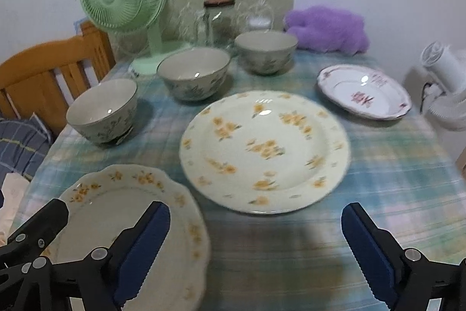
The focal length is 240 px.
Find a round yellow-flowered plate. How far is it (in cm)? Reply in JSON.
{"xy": [264, 150], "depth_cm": 30.6}
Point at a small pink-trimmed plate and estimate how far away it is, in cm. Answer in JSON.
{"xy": [364, 96], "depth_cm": 40.0}
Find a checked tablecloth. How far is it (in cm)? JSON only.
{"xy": [287, 261], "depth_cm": 20.6}
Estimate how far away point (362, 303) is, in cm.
16.6
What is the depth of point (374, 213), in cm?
23.8
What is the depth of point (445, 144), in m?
0.944
